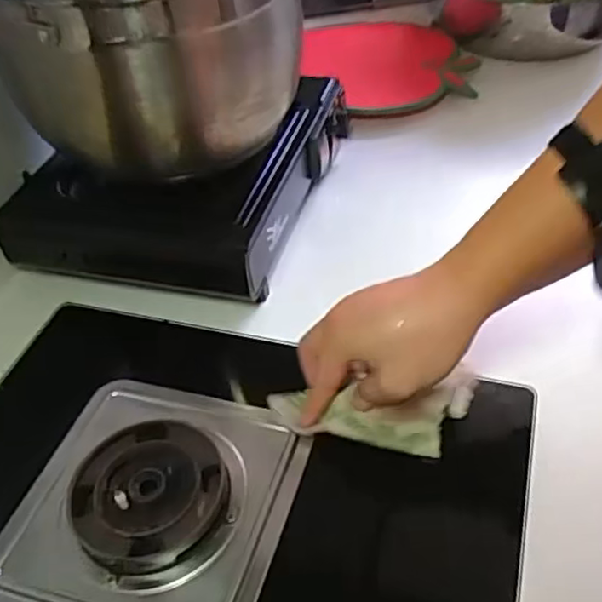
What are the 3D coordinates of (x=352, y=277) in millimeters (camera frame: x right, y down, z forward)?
(69, -31, 849)

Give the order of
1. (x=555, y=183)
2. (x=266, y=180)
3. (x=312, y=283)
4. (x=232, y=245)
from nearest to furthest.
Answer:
(x=555, y=183) < (x=232, y=245) < (x=266, y=180) < (x=312, y=283)

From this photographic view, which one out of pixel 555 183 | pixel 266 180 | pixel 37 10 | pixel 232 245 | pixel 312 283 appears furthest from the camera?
pixel 312 283

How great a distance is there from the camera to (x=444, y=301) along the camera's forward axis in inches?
15.79

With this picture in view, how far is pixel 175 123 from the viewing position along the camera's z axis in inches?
20.44

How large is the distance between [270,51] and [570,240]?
0.295m

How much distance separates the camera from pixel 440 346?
398mm

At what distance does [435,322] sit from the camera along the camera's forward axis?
398 millimetres

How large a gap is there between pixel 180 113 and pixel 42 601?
1.195ft

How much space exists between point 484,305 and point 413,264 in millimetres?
469

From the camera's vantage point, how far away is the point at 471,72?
35.24 inches

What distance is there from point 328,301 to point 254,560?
1.503 ft

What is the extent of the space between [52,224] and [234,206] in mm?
169

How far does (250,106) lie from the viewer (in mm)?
546

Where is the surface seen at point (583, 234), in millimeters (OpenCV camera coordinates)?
(171, -40, 378)

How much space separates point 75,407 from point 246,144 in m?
0.498

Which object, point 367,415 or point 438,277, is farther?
point 367,415

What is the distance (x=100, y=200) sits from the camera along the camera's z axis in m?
0.614

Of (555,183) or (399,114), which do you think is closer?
(555,183)

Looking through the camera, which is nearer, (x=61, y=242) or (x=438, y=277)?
(x=438, y=277)

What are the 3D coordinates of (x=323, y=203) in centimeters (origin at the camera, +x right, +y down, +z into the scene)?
(3.1, -12.3, 82.0)

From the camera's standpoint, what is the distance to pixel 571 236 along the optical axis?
379 millimetres

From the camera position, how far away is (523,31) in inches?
36.21
